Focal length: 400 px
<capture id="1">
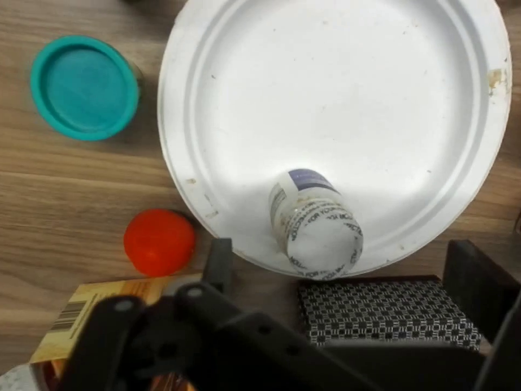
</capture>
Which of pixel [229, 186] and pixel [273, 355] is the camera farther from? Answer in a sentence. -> Of pixel [229, 186] and pixel [273, 355], the one farther from the camera is pixel [229, 186].
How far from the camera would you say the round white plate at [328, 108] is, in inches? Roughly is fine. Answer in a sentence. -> The depth of the round white plate at [328, 108] is 10 inches.
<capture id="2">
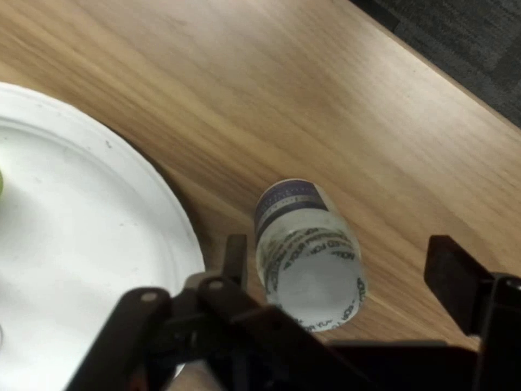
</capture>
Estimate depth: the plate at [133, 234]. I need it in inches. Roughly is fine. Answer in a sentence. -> The distance between the lens and the plate at [133, 234] is 9 inches.
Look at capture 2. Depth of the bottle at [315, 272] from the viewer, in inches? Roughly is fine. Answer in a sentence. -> The bottle at [315, 272] appears at a camera distance of 6 inches.
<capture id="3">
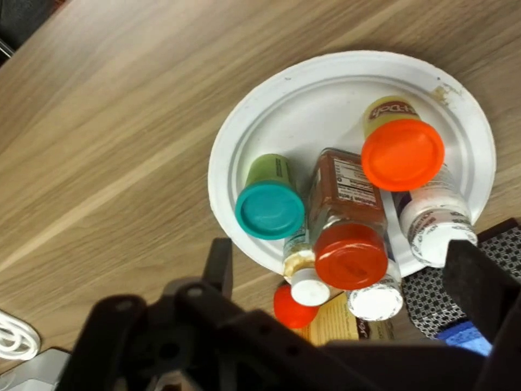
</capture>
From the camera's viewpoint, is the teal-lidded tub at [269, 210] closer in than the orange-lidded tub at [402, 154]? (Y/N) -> N
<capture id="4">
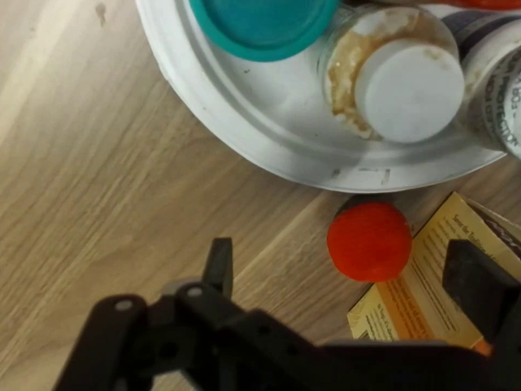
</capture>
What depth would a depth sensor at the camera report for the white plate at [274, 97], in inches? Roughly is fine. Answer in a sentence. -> The camera depth at the white plate at [274, 97] is 8 inches.
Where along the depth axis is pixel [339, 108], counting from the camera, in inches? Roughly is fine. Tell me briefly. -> Looking through the camera, pixel [339, 108] is about 5 inches away.
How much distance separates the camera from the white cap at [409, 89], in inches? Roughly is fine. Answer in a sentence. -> Measured from the camera, the white cap at [409, 89] is 4 inches away.
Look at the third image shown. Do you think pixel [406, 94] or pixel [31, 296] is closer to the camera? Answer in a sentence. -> Of the two, pixel [406, 94] and pixel [31, 296], the one nearest the camera is pixel [406, 94].
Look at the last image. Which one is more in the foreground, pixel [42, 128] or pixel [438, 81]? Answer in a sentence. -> Of pixel [42, 128] and pixel [438, 81], the shallower in depth is pixel [438, 81].
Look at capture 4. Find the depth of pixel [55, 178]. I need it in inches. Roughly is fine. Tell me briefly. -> The range from the camera to pixel [55, 178] is 9 inches.
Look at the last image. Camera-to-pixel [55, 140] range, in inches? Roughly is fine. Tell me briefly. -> The image puts pixel [55, 140] at a depth of 8 inches.
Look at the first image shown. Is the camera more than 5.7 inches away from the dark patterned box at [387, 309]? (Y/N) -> Y
